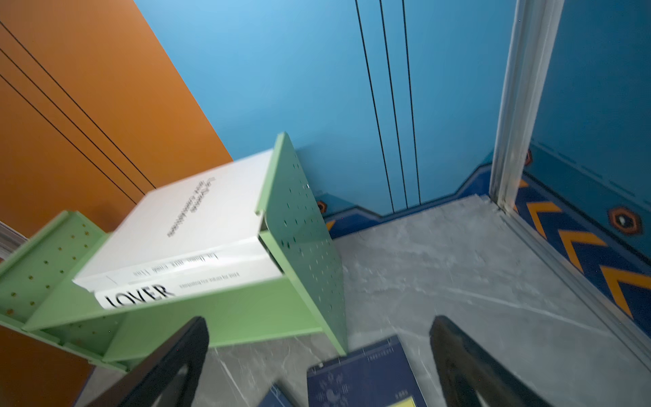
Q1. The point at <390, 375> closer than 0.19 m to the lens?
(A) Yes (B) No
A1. B

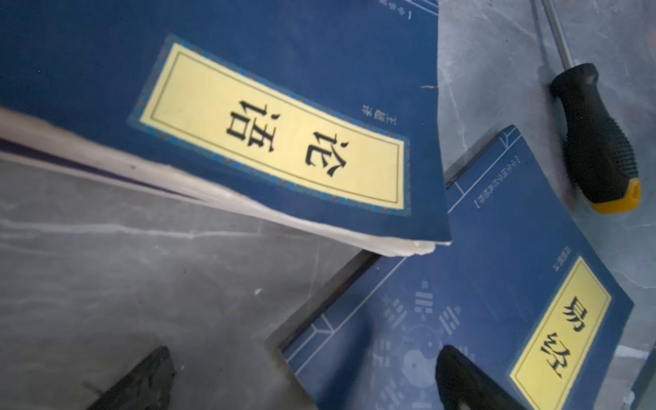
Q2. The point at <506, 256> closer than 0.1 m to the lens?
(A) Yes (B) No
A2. B

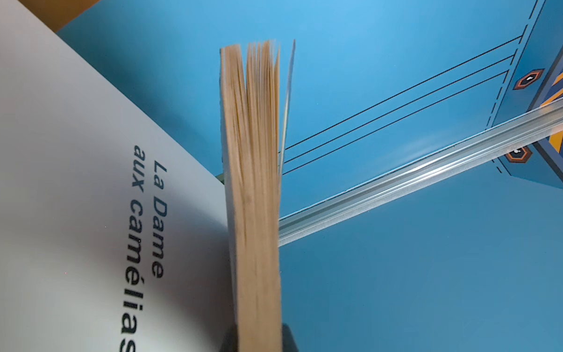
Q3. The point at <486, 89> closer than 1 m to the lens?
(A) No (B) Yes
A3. B

